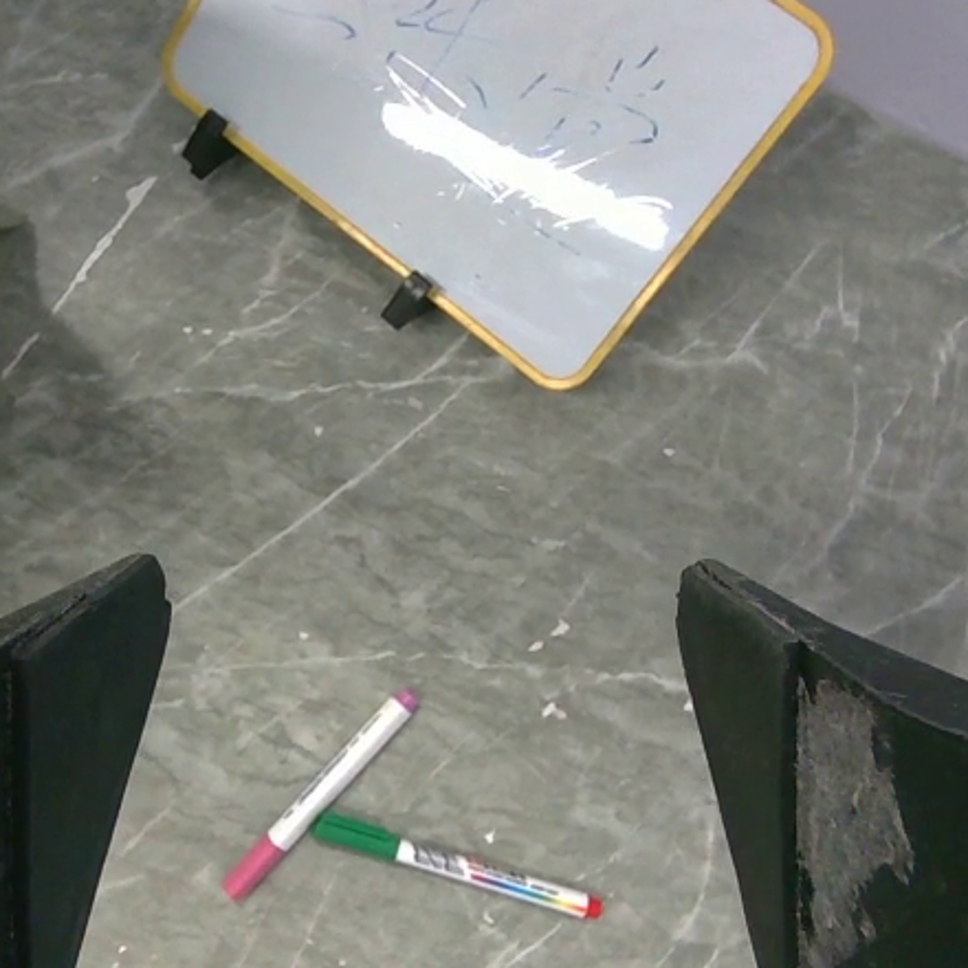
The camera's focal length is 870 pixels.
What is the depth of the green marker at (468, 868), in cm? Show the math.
Actual size ≈ 14.1 cm
Endpoints: (315, 824), (602, 908)
Apparent size = √((602 − 315)² + (908 − 824)²) = 299 px
Distance = focal length × actual size / apparent size = 870 × 14.1 / 299 = 41.0 cm
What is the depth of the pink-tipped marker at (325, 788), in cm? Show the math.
Actual size ≈ 12.2 cm
Endpoints: (230, 893), (412, 694)
Apparent size = √((412 − 230)² + (893 − 694)²) = 270 px
Distance = focal length × actual size / apparent size = 870 × 12.2 / 270 = 39.3 cm
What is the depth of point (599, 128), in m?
0.42
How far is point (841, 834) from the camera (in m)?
0.09
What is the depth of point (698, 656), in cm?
13.9
